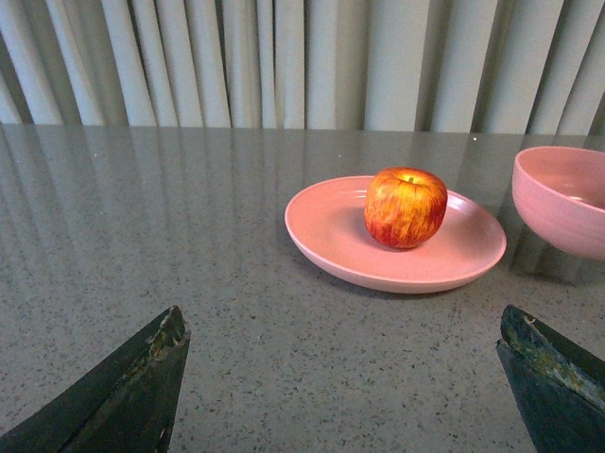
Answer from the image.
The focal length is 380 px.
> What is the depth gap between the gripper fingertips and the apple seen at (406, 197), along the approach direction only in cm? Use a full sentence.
To be level with the apple seen at (406, 197), the gripper must still advance 19.5 cm.
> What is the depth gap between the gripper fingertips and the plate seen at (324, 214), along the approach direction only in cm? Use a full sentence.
To be level with the plate seen at (324, 214), the gripper must still advance 26.4 cm.
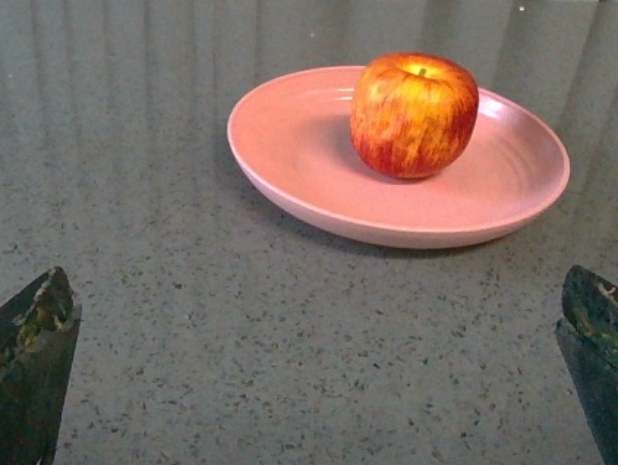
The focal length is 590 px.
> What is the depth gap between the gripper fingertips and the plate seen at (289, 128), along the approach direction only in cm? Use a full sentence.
To be level with the plate seen at (289, 128), the gripper must still advance 26.3 cm.
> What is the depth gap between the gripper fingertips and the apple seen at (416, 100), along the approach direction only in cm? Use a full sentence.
To be level with the apple seen at (416, 100), the gripper must still advance 19.5 cm.
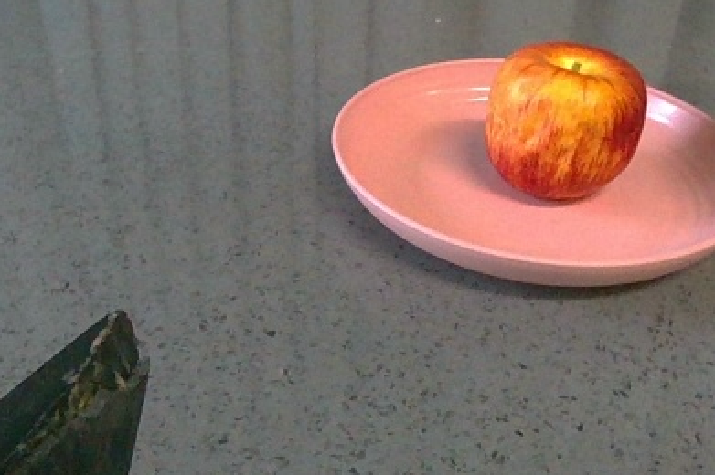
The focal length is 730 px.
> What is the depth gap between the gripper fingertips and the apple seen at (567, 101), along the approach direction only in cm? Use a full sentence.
To be level with the apple seen at (567, 101), the gripper must still advance 19.5 cm.
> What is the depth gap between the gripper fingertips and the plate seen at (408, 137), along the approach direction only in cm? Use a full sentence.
To be level with the plate seen at (408, 137), the gripper must still advance 26.1 cm.
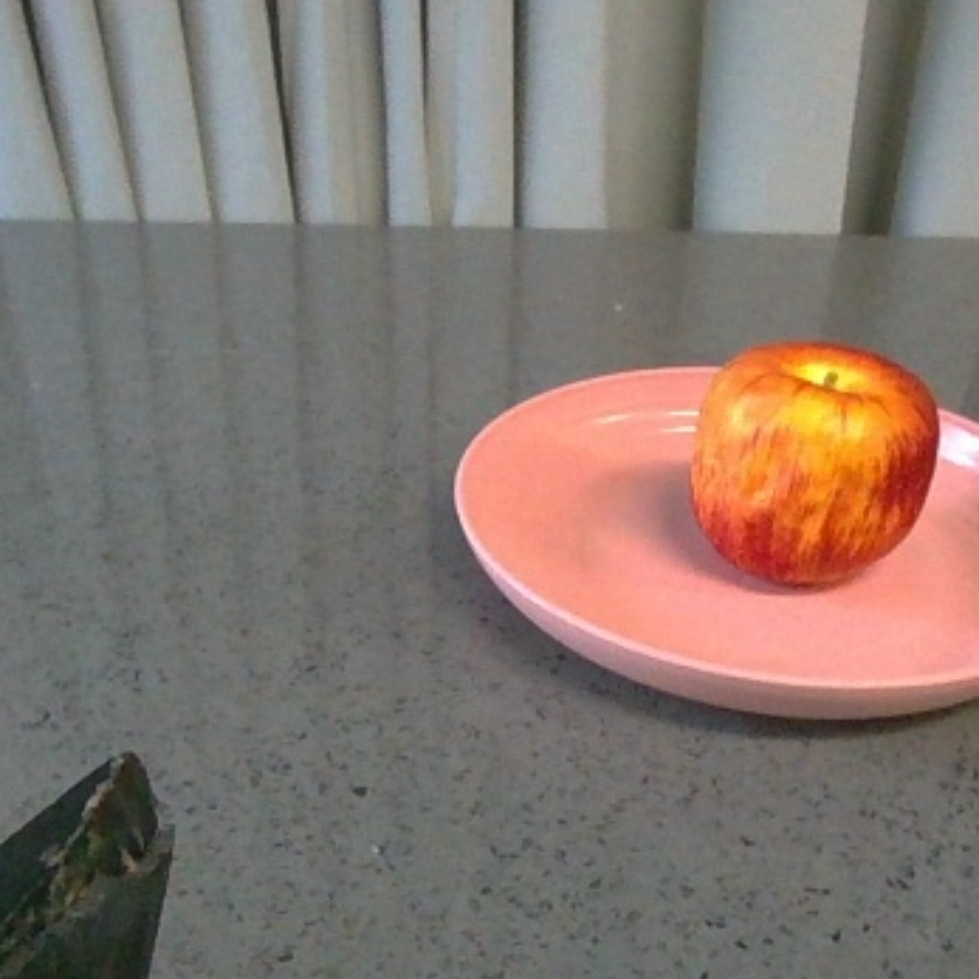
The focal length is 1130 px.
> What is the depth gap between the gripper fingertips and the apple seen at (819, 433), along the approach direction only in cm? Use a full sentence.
To be level with the apple seen at (819, 433), the gripper must still advance 19.5 cm.
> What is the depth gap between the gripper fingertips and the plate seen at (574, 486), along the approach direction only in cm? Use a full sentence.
To be level with the plate seen at (574, 486), the gripper must still advance 26.3 cm.
